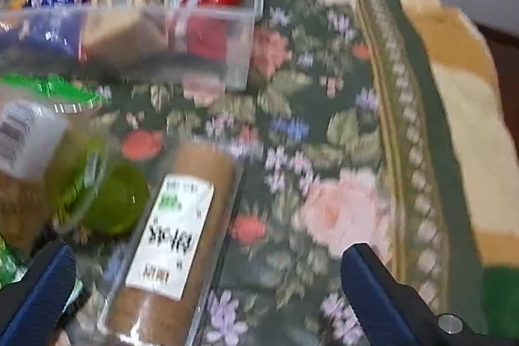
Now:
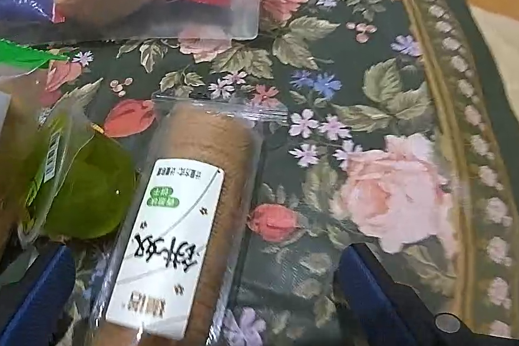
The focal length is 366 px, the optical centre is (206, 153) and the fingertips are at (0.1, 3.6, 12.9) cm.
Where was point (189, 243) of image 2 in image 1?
[188, 233]
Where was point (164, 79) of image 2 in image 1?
[170, 117]
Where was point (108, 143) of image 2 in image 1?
[127, 163]
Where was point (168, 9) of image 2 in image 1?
[175, 58]
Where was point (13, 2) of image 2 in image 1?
[45, 38]
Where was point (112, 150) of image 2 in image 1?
[130, 168]
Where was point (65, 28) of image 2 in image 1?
[87, 65]
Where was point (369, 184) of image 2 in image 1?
[323, 205]
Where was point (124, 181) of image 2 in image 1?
[138, 191]
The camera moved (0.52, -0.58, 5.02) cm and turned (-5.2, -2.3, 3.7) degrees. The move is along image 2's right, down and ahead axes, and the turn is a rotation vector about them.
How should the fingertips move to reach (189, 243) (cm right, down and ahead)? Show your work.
Same point in image 1: (188, 233)
Lens distortion: small
With the camera's turn undone = (188, 233) rotated by (5.2, 2.3, -3.7) degrees = (207, 199)
Shift in y = 199 − 243 = -44 px
Pixels from centre = 199 − 153 = 46 px
Depth = (focal length × move down − pixels from centre × move ahead) / shift = (366 × (-0.58) − 46 × 5.02) / (-44) = (-212.28 − 230.92) / (-44) = -443.2 / (-44) = 10.1 cm
Right of the camera = (x − centre x) × depth / focal length = (189 − 206) × 10.1 / 366 = -0.5 cm
Down from the camera = (y − centre y) × depth / focal length = (243 − 153) × 10.1 / 366 = 2.5 cm
From the fingertips = (right, down, depth) − fingertips = (-0.5, 2.5, 10.1) − (0.1, 3.6, 12.9) = (-0.6, -1.1, -2.8) cm
Would closing now pinch that exact spot? no
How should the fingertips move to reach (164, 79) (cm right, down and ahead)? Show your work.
Same point in image 1: (170, 117)
Lens distortion: small
With the camera's turn undone = (170, 117) rotated by (5.2, 2.3, -3.7) degrees = (181, 85)
Shift in x = 181 − 164 = 17 px
Pixels from centre = 181 − 206 = -25 px
Depth = (focal length × move right − pixels from centre × move ahead) / shift = (366 × 0.52 − (-25) × 5.02) / 17 = (190.32 − (-125.5)) / 17 = 315.82 / 17 = 18.6 cm
Right of the camera = (x − centre x) × depth / focal length = (164 − 206) × 18.6 / 366 = -2.1 cm
Down from the camera = (y − centre y) × depth / focal length = (79 − 153) × 18.6 / 366 = -3.8 cm
From the fingertips = (right, down, depth) − fingertips = (-2.1, -3.8, 18.6) − (0.1, 3.6, 12.9) = (-2.2, -7.4, 5.7) cm
Would closing now pinch that exact spot? no
